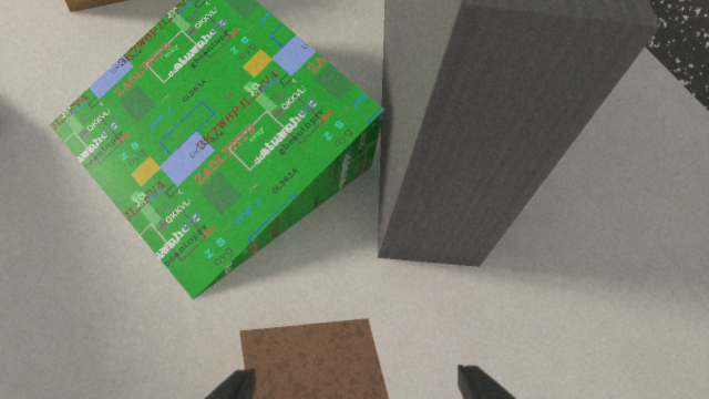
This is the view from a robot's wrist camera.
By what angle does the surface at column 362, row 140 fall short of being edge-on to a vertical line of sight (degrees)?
1 degree.

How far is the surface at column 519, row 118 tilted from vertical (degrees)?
0 degrees.

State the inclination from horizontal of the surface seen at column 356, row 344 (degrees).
19 degrees.

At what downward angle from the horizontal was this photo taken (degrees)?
58 degrees.

